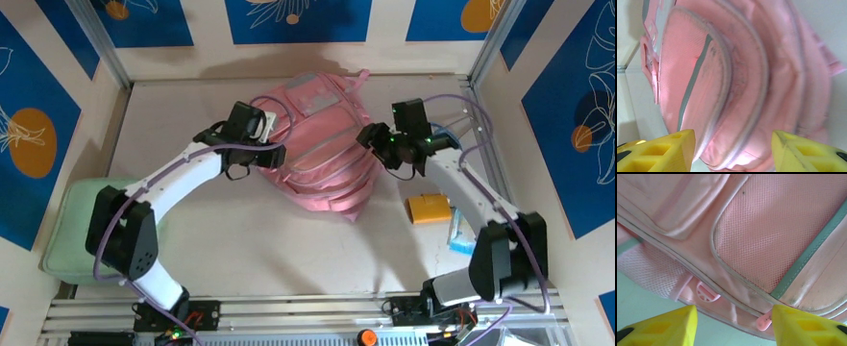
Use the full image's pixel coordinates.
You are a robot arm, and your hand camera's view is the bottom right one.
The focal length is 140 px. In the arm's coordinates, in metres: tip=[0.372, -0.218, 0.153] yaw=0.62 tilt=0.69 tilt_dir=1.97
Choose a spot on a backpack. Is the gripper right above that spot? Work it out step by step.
Backpack: pixel (775, 228)
Where the gripper would land: (722, 300)
Error right in the picture ≈ 0.045 m
Error up in the picture ≈ 0.071 m
Picture right, in the arm's axes = (cos(yaw), sin(yaw)) = (cos(0.62), sin(0.62)) = (0.814, 0.581)
Picture up, in the arm's axes = (-sin(yaw), cos(yaw)) = (-0.581, 0.814)
Move = error right × picture right + error up × picture up = 0.045 × (0.814, 0.581) + 0.071 × (-0.581, 0.814) = (-0.005, 0.084) m
Target = tip + move = (0.372, -0.218) + (-0.005, 0.084) = (0.367, -0.134) m
Length of the move = √((-0.005)² + 0.084²) = 0.084 m
Lined up (within 0.02 m)? 0.084 ≥ 0.02, so no
